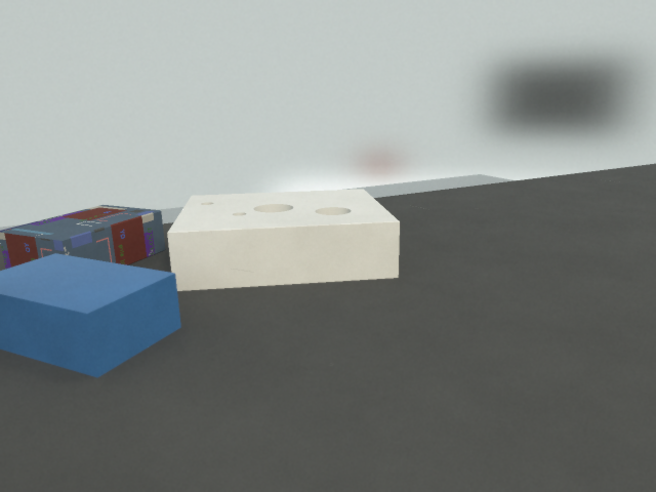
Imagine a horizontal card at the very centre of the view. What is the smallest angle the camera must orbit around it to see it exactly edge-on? 17 deg
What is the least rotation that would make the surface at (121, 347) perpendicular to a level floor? 0 deg
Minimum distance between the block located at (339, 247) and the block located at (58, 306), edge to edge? 1.5 inches
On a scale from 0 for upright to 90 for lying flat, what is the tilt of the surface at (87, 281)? 90 deg
